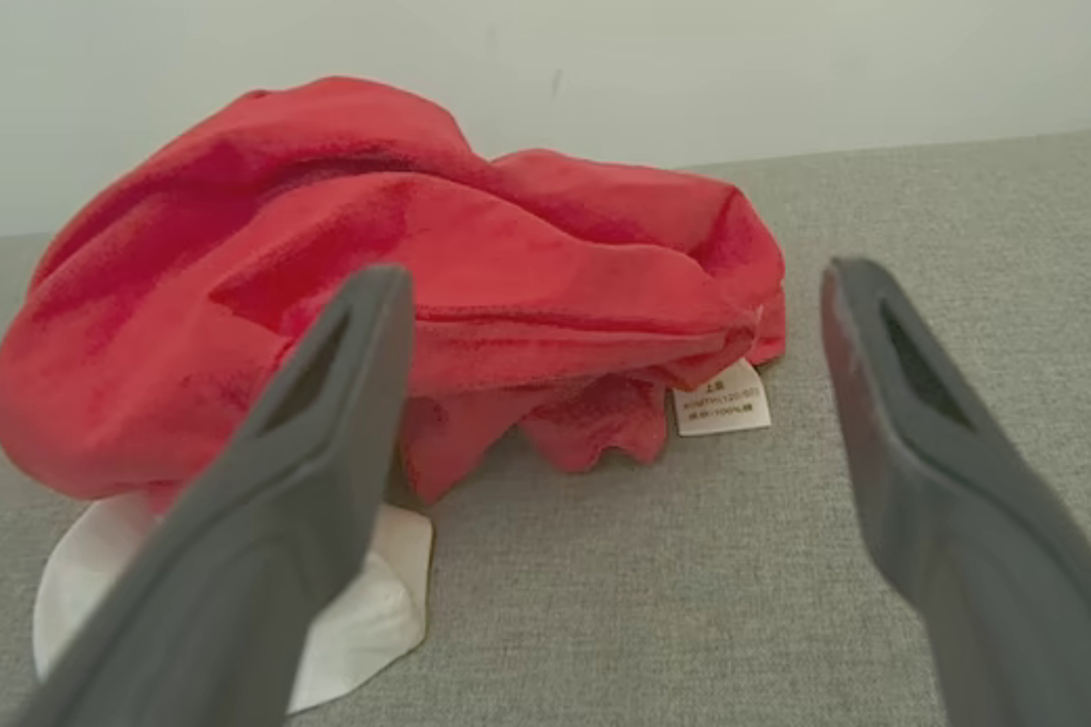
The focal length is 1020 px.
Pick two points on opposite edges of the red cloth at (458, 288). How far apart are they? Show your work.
Physical size ≈ 19.4 cm
Edge pixels: (27, 291), (779, 286)
Size in pixels = √((779 − 27)² + (291 − 286)²) = 752 px
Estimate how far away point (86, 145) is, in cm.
67.8
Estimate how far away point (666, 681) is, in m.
0.221
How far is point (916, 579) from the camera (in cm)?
8.3
